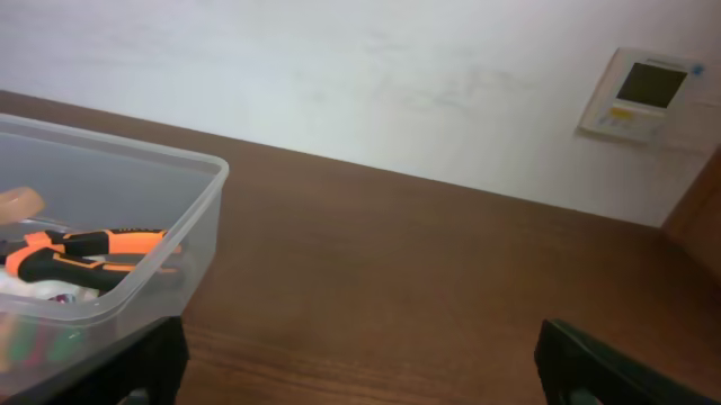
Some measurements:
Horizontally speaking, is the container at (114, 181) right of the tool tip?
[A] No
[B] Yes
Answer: A
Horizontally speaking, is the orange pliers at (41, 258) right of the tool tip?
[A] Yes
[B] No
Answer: B
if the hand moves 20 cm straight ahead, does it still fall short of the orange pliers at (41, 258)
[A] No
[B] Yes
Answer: A
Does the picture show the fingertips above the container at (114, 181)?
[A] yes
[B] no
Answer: B
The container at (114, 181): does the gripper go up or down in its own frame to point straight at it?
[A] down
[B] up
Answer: A
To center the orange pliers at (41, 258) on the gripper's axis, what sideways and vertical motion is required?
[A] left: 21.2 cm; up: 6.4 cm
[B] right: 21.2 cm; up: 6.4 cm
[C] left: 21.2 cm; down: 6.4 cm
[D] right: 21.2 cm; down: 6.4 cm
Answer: C
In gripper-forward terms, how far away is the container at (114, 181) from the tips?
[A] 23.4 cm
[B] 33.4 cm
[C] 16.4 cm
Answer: A
